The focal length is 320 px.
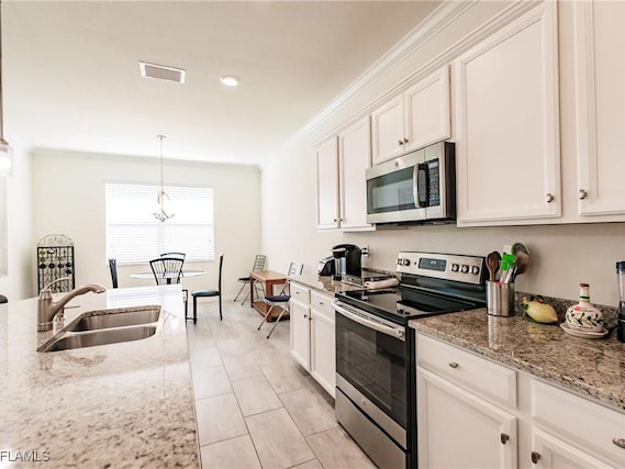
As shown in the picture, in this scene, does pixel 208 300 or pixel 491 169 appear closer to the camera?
pixel 491 169

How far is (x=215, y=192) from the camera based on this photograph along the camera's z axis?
6.31 m

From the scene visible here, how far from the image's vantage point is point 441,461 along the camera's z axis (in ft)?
4.44

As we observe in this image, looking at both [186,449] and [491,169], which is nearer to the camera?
[186,449]

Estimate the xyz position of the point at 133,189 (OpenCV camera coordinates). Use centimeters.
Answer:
(-311, -79, 577)

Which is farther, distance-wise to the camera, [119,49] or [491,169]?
[119,49]

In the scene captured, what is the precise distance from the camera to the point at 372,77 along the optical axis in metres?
2.71

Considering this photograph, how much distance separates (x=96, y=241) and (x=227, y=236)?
2.12m

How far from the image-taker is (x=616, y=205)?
1.04 metres

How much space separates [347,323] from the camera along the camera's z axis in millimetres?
2020

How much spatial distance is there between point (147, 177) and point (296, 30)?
4.60 m

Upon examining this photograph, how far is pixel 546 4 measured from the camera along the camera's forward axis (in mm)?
1238

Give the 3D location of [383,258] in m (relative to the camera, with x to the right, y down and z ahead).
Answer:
(0.62, 0.21, 2.75)

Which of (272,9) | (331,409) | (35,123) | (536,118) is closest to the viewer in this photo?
(536,118)

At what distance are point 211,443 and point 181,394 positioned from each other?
1.52 metres

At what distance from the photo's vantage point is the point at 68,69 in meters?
2.75

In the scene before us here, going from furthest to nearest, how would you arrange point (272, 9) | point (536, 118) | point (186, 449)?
point (272, 9) → point (536, 118) → point (186, 449)

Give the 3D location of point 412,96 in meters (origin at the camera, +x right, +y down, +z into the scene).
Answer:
(0.62, -0.86, 1.97)

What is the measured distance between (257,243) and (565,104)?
19.2ft

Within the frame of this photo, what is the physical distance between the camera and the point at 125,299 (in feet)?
7.34

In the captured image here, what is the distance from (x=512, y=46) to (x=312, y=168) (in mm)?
2904

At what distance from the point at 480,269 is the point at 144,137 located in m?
4.62

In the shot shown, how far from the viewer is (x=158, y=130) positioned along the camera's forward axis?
4.29 m
